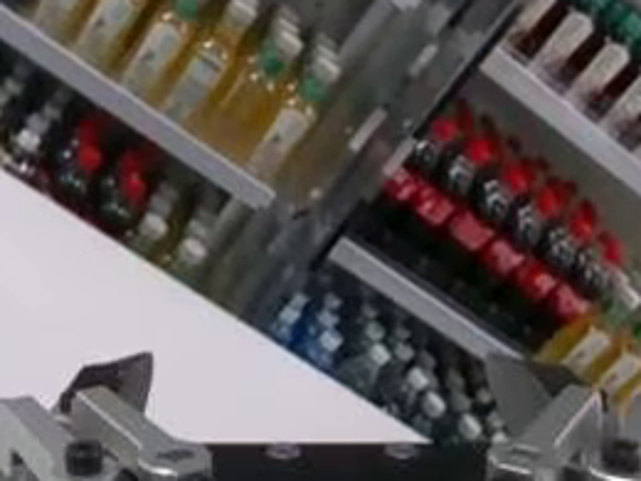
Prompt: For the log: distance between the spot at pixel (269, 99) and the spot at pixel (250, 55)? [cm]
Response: 6.9

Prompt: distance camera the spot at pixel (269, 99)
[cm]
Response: 115.3

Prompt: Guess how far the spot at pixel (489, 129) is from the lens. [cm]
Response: 142.3

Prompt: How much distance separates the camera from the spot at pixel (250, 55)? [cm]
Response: 113.9

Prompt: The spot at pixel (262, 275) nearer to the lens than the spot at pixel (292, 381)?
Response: No

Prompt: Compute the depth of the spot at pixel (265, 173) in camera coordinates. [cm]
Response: 118.1

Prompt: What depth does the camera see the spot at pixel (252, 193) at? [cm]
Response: 117.0

